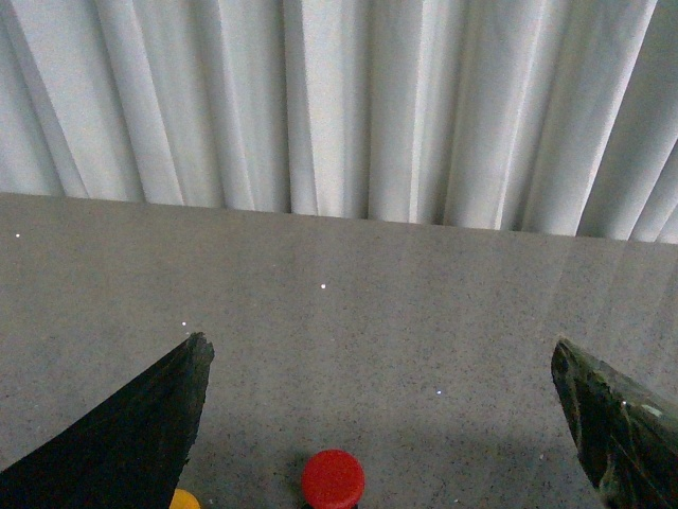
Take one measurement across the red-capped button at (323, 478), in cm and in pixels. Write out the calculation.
True span ≈ 3.9 cm
Endpoints: (300, 478), (364, 478)
Span in pixels = 364 - 300 = 64 px
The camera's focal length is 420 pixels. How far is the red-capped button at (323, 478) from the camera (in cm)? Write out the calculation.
Distance from the camera = focal length * true span / span in pixels = 420 * 3.9 / 64 = 25.6 cm
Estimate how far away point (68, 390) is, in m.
0.396
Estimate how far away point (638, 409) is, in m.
0.073
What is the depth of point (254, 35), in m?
0.573
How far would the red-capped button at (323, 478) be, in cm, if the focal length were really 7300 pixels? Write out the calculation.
Distance from the camera = focal length * true span / span in pixels = 7300 * 3.9 / 64 = 444.8 cm
